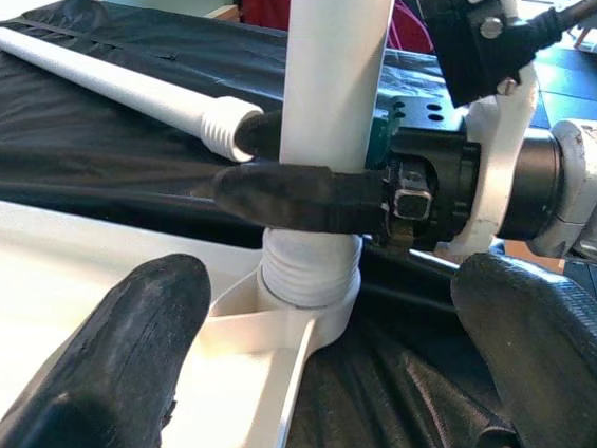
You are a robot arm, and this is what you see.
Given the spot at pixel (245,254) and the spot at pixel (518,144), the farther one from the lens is the spot at pixel (245,254).
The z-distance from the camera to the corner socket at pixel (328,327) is 20.1 cm.
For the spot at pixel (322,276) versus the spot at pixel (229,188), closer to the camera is the spot at pixel (229,188).
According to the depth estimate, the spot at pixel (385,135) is 16.2 cm from the camera.
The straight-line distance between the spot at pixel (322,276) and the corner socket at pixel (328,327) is 3.0 cm.
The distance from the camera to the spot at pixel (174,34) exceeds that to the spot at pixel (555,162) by 35.3 cm.
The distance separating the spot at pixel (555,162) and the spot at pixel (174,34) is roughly 47.4 cm.
